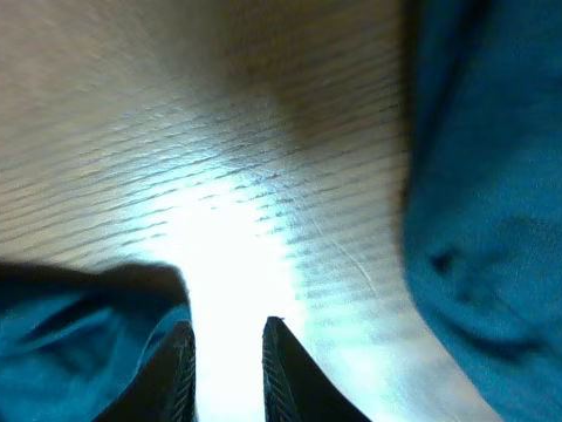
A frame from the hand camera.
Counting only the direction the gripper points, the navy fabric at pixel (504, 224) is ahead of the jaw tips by 0.038 metres.
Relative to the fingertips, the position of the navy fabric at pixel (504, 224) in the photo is higher.
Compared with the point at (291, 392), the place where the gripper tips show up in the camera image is higher.
